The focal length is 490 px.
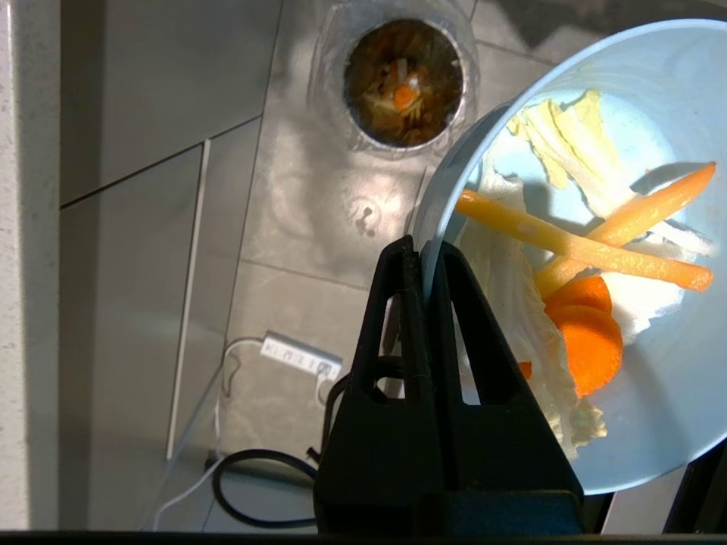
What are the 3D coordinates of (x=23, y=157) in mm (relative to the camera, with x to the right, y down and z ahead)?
(-190, -64, 281)

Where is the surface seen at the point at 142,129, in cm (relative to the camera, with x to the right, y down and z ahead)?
(-20.3, -13.1, 46.1)

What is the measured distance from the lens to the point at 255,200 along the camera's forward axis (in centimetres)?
113.1

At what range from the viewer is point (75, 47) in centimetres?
33.3

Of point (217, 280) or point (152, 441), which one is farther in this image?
point (217, 280)

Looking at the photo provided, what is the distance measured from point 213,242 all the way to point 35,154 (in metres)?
0.546

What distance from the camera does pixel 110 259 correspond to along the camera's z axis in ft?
1.522

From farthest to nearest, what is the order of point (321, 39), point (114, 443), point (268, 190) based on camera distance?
point (268, 190)
point (321, 39)
point (114, 443)

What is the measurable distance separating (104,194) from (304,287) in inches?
31.84

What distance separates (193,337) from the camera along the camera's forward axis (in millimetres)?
864

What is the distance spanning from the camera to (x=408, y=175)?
1093 millimetres

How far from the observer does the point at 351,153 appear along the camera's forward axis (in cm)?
107.5

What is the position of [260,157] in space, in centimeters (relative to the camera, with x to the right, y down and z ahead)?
(-22.4, -24.9, 108.6)

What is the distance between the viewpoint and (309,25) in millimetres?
971

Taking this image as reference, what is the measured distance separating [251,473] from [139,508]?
2.454 feet

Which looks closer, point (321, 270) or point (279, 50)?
point (279, 50)

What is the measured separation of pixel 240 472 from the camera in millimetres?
1453

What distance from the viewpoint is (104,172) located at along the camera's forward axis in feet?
1.356

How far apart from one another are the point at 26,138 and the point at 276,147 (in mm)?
822

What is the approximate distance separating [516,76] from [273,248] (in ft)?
2.145

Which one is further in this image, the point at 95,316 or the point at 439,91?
the point at 439,91

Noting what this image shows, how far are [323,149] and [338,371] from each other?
1.828 ft

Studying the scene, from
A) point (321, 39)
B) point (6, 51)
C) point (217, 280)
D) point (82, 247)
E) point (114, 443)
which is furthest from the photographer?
point (217, 280)
